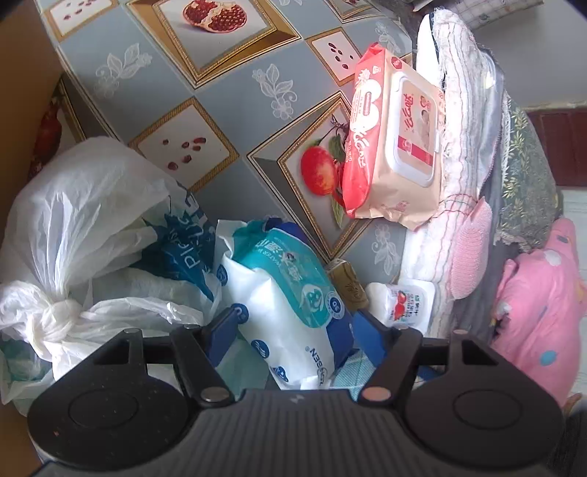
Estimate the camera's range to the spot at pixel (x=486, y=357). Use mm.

Maybe 70 millimeters.

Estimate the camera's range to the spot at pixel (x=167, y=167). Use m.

0.187 meters from the camera.

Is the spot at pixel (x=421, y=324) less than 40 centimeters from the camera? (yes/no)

Yes

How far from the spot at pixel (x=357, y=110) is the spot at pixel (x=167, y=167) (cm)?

Around 18.0 centimeters, point to point.

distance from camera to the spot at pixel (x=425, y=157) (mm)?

It's about 249 millimeters away.

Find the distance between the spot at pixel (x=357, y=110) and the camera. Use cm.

Close to 23.7 centimeters.

